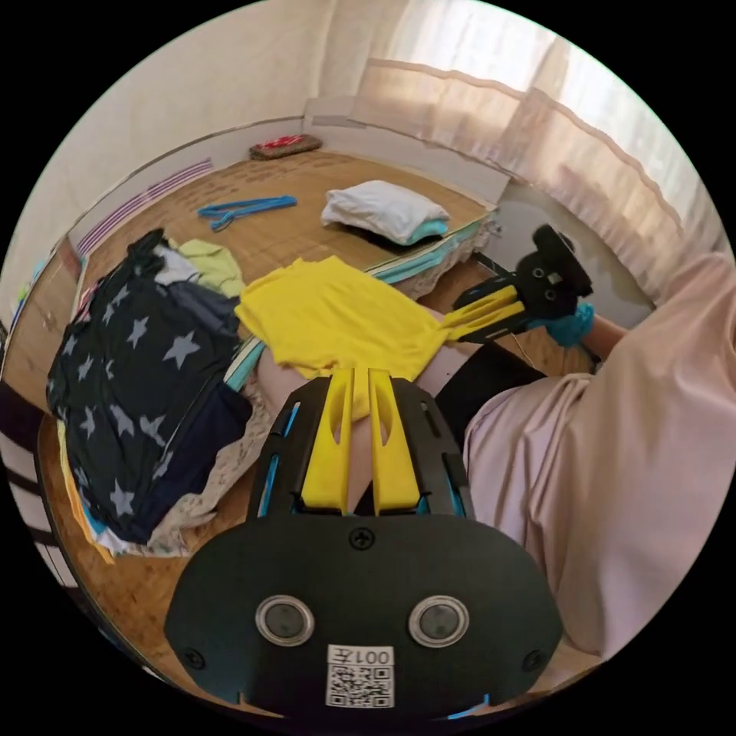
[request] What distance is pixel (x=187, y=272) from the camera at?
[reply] about 42.8 cm
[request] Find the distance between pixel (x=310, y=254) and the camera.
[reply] about 53.9 cm
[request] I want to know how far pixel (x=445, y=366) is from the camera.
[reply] about 34.6 cm
